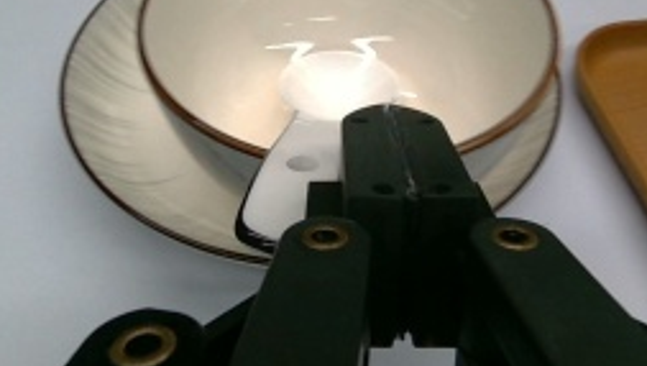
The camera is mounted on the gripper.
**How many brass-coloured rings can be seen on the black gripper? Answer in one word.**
Three

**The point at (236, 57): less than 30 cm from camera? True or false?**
true

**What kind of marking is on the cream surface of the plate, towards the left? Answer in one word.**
Streaks

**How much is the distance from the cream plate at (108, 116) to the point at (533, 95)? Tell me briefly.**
Roughly 14.7 cm.

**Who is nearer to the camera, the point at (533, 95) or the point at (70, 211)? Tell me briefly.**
The point at (533, 95) is closer.

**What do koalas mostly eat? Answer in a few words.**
Eucalyptus leaves

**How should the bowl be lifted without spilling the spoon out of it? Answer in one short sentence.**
Keep it level and lift it slowly with a steady grip.

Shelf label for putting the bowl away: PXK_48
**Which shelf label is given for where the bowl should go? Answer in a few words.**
Shelf PXK_48

